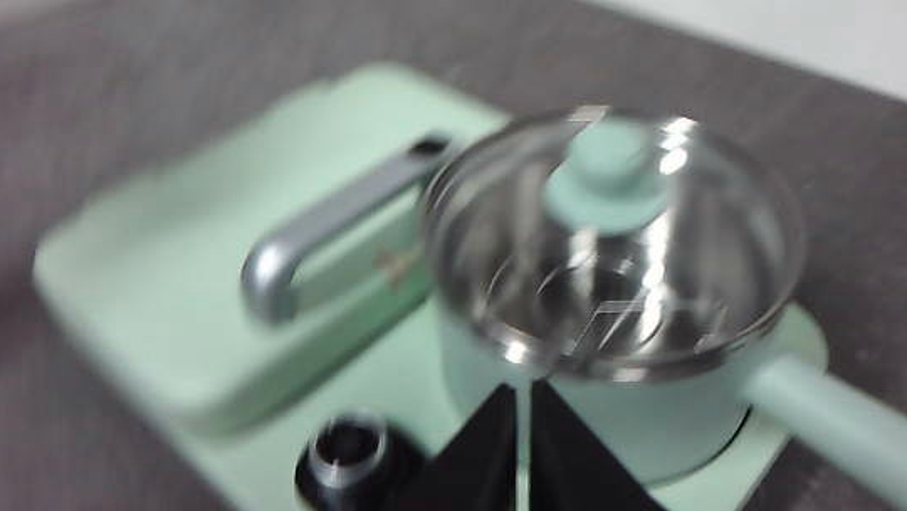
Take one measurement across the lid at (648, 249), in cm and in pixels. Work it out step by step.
True size ≈ 15.4 cm
Opposite edges: (425, 217), (798, 271)
Size in pixels = √((798 − 425)² + (271 − 217)²) = 377 px
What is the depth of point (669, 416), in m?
0.290
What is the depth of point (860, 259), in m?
0.506
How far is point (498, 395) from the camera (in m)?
0.116
